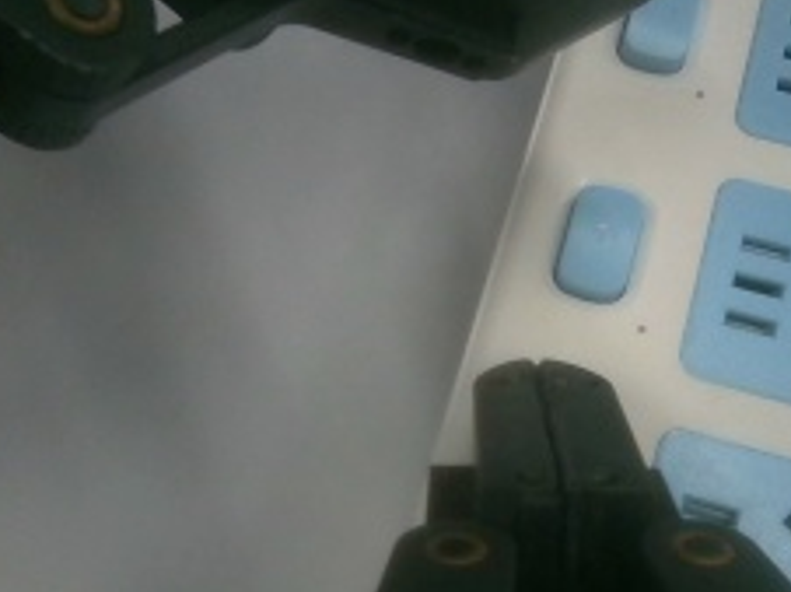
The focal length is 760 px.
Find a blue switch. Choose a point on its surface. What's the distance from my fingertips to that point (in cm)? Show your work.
Where the fingertips would meet: at (527, 419), depth ~ 11.2 cm
Blue switch: at (607, 222), depth ~ 11.8 cm
Forward = object depth - fingertip depth = 11.8 - 11.2 = 0.6 cm
Right of the fingertips ~ 1.3 cm
Down from the fingertips ~ -3.0 cm
Straight-line distance = sqrt(forward**2 + right**2 + down**2) = sqrt(0.6**2 + 1.3**2 + (-3.0)**2) = 3.3 cm
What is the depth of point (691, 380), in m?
0.11
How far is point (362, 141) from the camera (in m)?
0.15
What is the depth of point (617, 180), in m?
0.12
